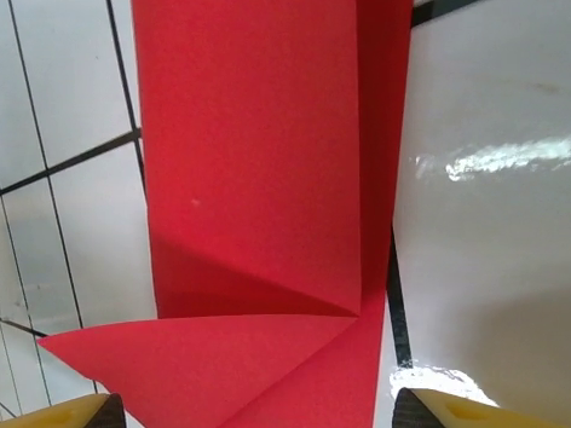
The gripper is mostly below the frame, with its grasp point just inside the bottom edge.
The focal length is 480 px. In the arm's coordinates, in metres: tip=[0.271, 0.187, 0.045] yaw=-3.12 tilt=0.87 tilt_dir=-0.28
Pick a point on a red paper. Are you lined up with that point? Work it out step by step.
Red paper: pixel (271, 47)
Spot straight below the gripper: (366, 357)
Error right in the picture ≈ -0.027 m
Error up in the picture ≈ 0.074 m
Picture right, in the arm's axes = (cos(yaw), sin(yaw)) = (cos(-3.12), sin(-3.12)) = (-1.000, -0.022)
Picture up, in the arm's axes = (-sin(yaw), cos(yaw)) = (0.022, -1.000)
Move = error right × picture right + error up × picture up = -0.027 × (-1.000, -0.022) + 0.074 × (0.022, -1.000) = (0.029, -0.073) m
New position = tip + move = (0.271, 0.187) + (0.029, -0.073) = (0.300, 0.114) m
Distance to move = √(0.029² + (-0.073)²) = 0.079 m
Lined up (within 0.02 m)? 0.079 ≥ 0.02, so no
